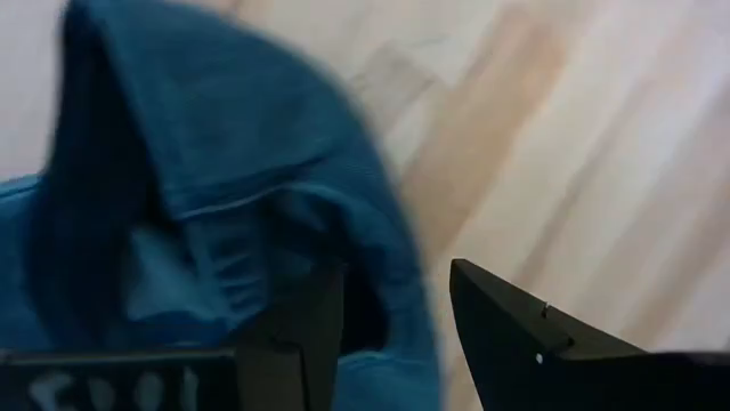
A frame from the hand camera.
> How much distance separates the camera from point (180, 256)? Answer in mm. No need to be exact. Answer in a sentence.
The distance from the camera to point (180, 256) comes out to 161 mm.
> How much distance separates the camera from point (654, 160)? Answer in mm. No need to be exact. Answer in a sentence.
The distance from the camera to point (654, 160) comes out to 208 mm.
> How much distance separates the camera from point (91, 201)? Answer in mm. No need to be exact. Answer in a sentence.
The distance from the camera to point (91, 201) comes out to 149 mm.
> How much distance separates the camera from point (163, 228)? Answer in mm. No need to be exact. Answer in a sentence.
The distance from the camera to point (163, 228) comes out to 159 mm.
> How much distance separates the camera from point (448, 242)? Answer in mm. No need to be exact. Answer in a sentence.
The distance from the camera to point (448, 242) comes out to 195 mm.
